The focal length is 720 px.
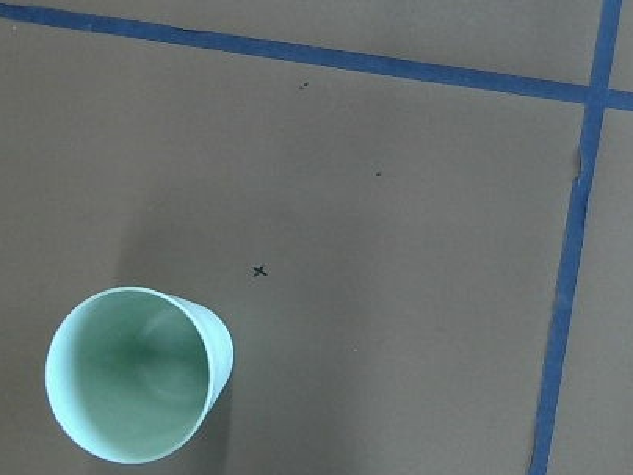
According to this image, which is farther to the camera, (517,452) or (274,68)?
(274,68)

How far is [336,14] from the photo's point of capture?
40.6 cm

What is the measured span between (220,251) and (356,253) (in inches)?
3.00

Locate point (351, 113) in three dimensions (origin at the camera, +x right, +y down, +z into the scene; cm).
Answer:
(2.0, -6.9, 40.3)

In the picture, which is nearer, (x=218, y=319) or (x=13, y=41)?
(x=218, y=319)

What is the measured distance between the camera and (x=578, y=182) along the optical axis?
38.7 centimetres

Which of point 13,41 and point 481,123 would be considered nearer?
point 481,123

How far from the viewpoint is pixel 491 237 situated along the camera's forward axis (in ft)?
1.282

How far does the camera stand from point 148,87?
41.6 cm

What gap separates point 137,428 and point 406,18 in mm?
259

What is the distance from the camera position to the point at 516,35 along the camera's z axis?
1.294 feet

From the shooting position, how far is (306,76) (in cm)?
40.6

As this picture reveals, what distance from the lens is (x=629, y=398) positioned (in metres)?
0.379

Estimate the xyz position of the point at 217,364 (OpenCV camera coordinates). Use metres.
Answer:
(-0.047, 0.060, 0.344)

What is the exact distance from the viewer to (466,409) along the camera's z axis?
1.273 ft

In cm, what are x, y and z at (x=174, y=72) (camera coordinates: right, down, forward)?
(-8.0, -9.3, 41.5)

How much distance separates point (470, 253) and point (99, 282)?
20.8cm

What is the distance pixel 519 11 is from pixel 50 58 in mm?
267

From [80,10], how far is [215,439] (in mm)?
256

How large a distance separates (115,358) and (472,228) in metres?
0.203

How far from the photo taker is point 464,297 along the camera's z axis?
0.391m
